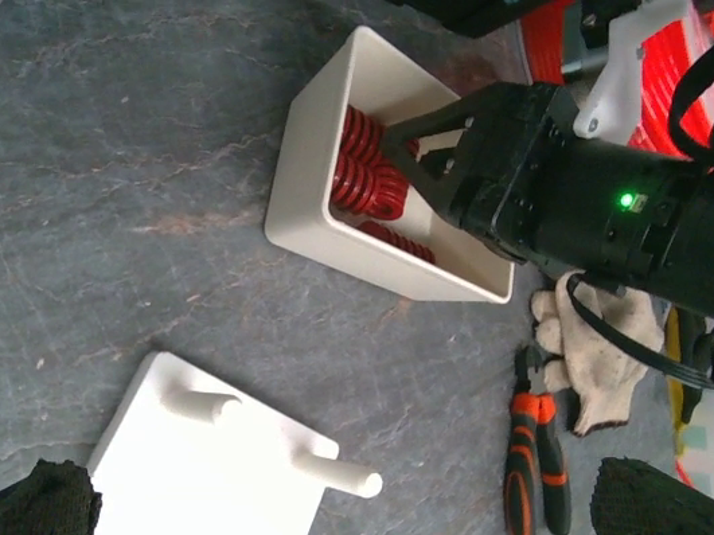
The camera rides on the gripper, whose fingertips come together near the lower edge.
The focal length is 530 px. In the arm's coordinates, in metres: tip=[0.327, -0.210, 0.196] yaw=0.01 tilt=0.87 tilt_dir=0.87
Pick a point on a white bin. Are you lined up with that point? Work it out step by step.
White bin: pixel (370, 74)
Going straight down, the gripper lands at: (116, 457)
Offset right in the image: about 0.113 m
Offset up in the image: about 0.211 m
Image right, in the arm's axes = (cos(yaw), sin(yaw)) = (cos(0.01), sin(0.01)) = (1.000, 0.010)
Image up, in the arm's axes = (-sin(yaw), cos(yaw)) = (-0.010, 1.000)
Move = offset right * image right + offset up * image up = 0.113 * (1.000, 0.010) + 0.211 * (-0.010, 1.000) = (0.111, 0.212) m
Goal = tip + move = (0.327, -0.210) + (0.111, 0.212) = (0.438, 0.002) m
Length of the move = sqrt(0.111^2 + 0.212^2) = 0.239 m
Lined up (within 0.02 m)? 0.239 >= 0.02, so no
